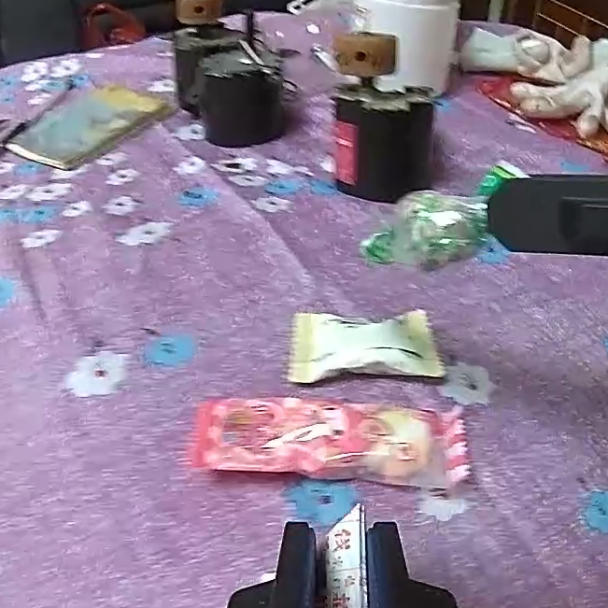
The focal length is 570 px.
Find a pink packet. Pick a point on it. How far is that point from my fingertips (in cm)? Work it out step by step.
Where the fingertips would meet: at (334, 537), depth ~ 13.1 cm
Pink packet: at (398, 445), depth ~ 19.0 cm
Ahead = object depth - fingertip depth = 19.0 - 13.1 = 5.9 cm
Right of the fingertips ~ 2.1 cm
Down from the fingertips ~ -1.6 cm
Distance = sqrt(ahead**2 + right**2 + down**2) = sqrt(5.9**2 + 2.1**2 + (-1.6)**2) = 6.5 cm
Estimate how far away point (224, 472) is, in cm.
19.9
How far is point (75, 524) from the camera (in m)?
0.180
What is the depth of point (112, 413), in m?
0.210
